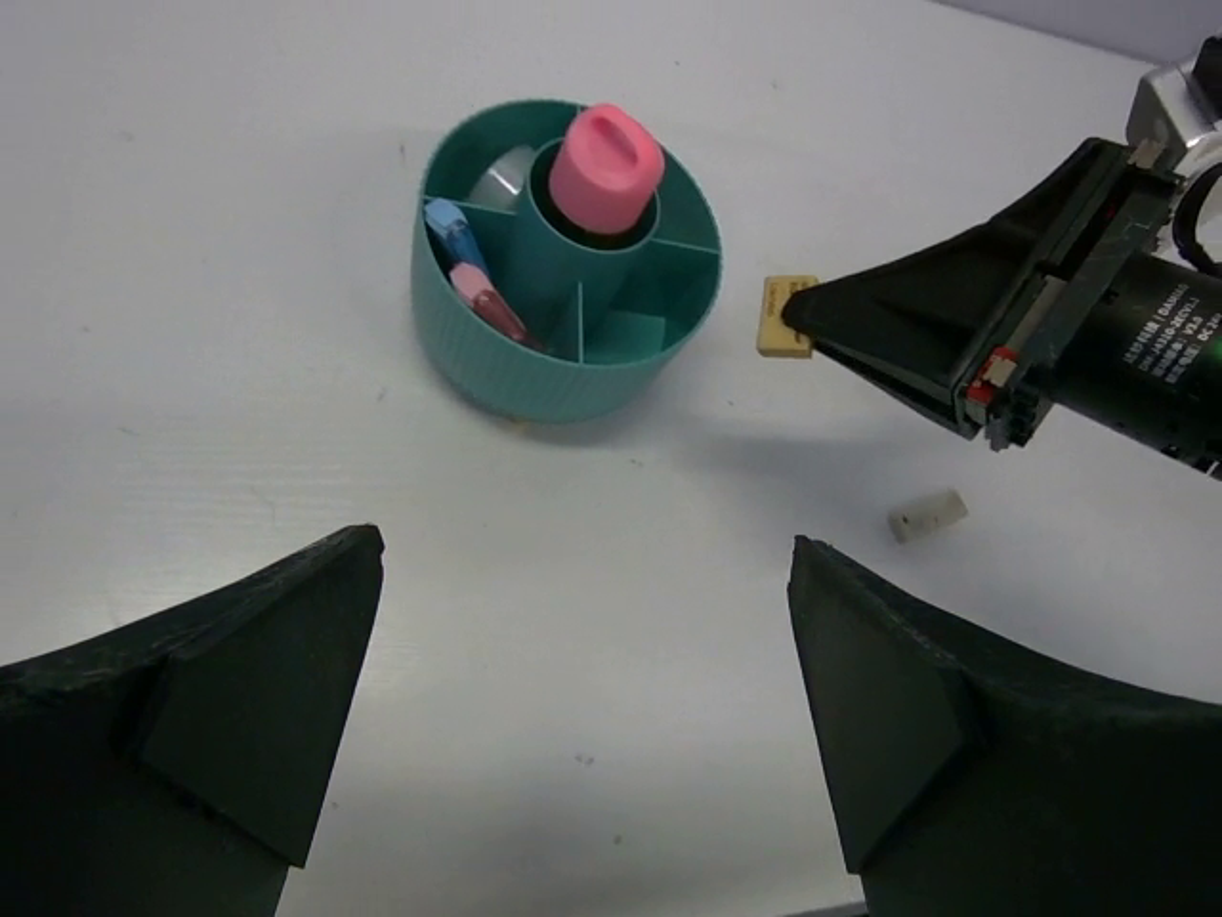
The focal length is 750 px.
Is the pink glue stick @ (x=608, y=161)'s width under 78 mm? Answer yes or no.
yes
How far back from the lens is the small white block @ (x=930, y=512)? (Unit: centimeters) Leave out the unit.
46.9
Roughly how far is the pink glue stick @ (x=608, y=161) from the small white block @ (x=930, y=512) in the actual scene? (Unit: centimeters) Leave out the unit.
30.5
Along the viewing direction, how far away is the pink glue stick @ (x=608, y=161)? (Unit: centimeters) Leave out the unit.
29.9
